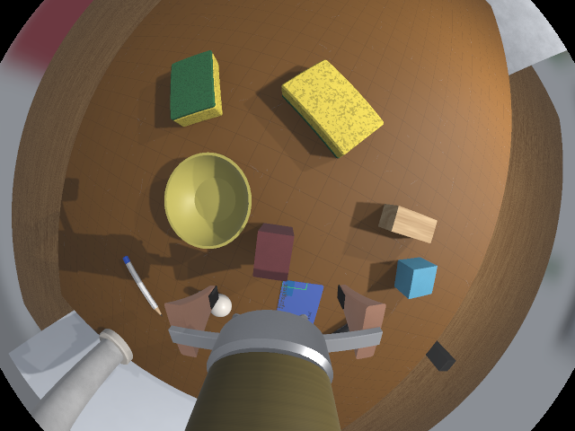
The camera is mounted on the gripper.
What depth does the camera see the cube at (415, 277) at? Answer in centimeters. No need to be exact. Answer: 21
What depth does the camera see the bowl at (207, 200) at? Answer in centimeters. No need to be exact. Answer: 23
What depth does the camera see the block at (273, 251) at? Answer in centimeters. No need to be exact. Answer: 19
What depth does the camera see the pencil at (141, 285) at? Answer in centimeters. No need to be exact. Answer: 24
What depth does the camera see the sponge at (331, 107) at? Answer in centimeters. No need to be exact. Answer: 20
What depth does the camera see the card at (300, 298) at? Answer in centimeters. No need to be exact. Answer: 25
